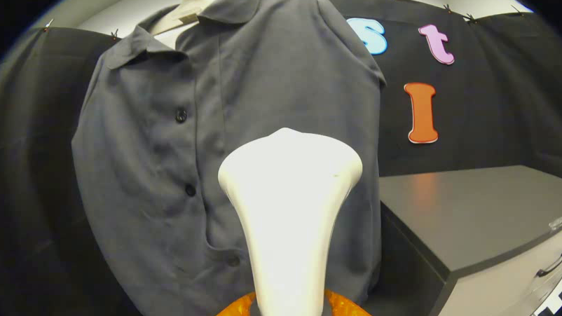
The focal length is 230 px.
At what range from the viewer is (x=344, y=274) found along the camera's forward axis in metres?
0.232

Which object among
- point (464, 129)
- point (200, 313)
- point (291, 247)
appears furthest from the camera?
point (464, 129)

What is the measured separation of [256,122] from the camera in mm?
243

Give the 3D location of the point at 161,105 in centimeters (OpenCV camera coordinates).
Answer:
(-15.0, -8.2, 25.1)

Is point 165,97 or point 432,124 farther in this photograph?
point 432,124

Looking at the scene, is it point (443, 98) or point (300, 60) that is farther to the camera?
point (443, 98)

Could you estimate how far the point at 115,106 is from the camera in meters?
0.258

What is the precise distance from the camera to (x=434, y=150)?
0.897 m

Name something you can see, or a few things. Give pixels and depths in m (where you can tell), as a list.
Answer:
- white garment steamer (290, 216): 0.121 m
- grey cabinet (488, 216)
- dark grey button-up shirt (165, 167): 0.253 m
- pale hanger (189, 3)
- drawer handle (551, 263)

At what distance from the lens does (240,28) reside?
0.794 ft

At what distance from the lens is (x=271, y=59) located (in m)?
0.244

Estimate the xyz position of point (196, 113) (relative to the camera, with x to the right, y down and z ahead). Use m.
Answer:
(-0.098, -0.062, 0.248)

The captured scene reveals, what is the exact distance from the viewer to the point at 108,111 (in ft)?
0.848

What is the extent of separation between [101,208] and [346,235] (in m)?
0.350

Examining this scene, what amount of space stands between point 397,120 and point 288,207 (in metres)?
0.962

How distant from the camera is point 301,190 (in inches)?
5.08

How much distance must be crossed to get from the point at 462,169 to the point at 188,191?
121.2 centimetres
